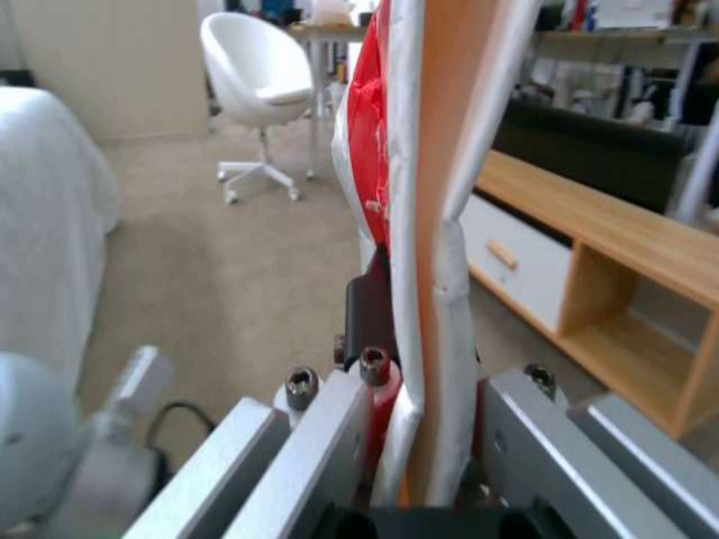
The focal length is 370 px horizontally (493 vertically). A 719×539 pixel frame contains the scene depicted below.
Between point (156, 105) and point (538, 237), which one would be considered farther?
point (156, 105)

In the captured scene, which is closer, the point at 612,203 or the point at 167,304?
the point at 612,203

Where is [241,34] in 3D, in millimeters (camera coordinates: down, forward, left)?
(-1080, 2201, 717)

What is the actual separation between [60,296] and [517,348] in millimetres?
1422

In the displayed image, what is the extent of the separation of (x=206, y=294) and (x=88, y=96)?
103.87 inches

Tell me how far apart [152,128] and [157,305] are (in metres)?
2.57

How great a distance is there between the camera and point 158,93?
333.7 centimetres

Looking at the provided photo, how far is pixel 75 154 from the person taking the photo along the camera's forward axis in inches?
58.38

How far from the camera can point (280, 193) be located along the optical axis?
229.6 centimetres

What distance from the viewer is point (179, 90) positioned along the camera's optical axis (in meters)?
3.43

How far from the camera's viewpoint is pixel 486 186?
121.6 centimetres

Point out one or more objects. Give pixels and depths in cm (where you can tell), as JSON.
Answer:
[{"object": "wrapper", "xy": [408, 186]}, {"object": "white swivel chair", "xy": [258, 98], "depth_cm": 203.3}]

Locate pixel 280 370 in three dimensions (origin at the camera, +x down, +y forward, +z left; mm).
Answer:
(224, 1121, 244)

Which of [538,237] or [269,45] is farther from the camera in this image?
[269,45]

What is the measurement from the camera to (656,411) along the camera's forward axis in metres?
0.82

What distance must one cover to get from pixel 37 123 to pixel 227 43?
113.0 centimetres

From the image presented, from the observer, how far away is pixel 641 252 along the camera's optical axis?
2.777 ft

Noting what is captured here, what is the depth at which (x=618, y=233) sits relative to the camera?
36.50 inches
